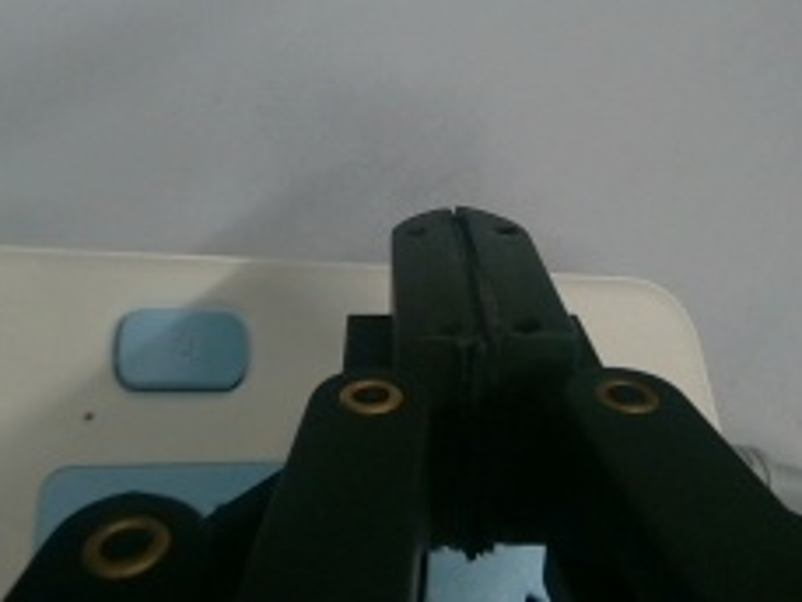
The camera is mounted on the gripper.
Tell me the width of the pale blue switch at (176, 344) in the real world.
0.012 meters
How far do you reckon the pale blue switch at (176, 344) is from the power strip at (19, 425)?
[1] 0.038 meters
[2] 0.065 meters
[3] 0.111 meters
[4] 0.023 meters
4
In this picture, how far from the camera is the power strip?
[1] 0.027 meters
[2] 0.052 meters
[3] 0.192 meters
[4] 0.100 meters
4
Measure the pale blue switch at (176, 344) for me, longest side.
0.018 meters
